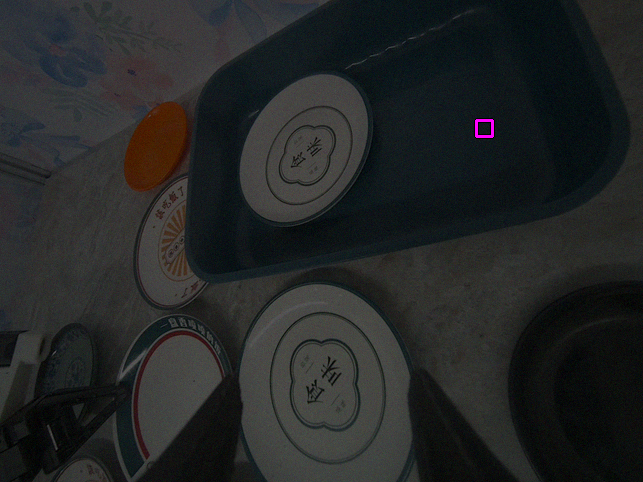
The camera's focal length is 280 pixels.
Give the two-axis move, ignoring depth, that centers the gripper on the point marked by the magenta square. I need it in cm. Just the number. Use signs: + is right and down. (14.5, -4.8)
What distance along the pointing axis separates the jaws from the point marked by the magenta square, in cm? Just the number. 21.0
